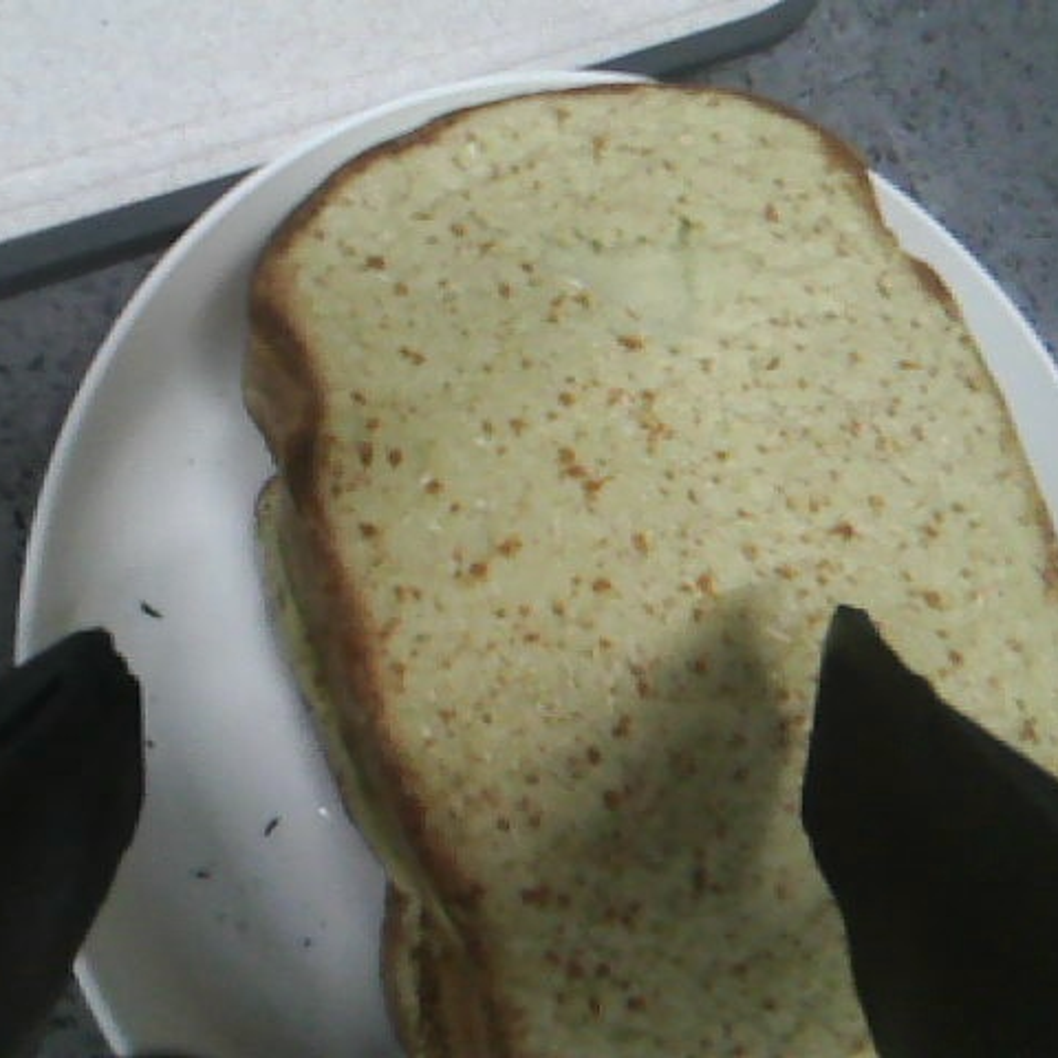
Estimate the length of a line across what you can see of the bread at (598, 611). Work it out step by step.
True size ≈ 11.1 cm
Opposite edges: (325, 737), (1011, 423)
Apparent size = √((1011 - 325)² + (737 - 423)²) = 754 px
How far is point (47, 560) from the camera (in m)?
0.138
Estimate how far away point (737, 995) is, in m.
0.134
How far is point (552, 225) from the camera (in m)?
0.146
